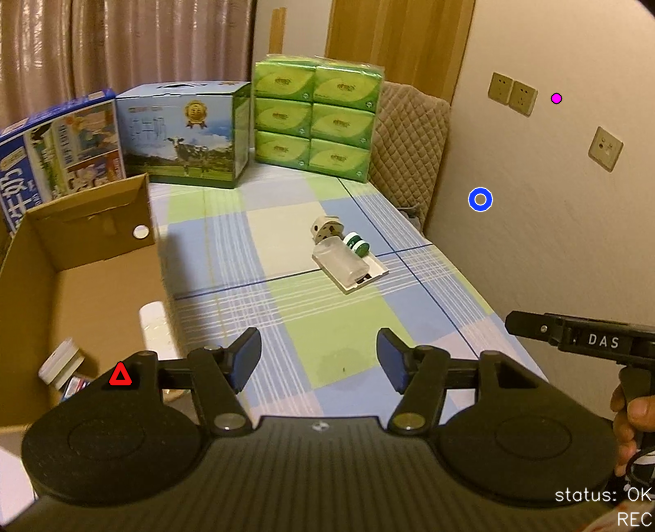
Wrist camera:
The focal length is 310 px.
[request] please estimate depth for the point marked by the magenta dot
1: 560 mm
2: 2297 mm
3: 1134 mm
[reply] 1
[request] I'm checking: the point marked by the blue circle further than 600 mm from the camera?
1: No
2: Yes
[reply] 2
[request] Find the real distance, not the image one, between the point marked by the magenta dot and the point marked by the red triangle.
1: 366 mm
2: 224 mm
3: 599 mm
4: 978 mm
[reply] 4
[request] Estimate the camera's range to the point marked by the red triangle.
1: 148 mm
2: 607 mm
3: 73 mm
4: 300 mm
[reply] 3
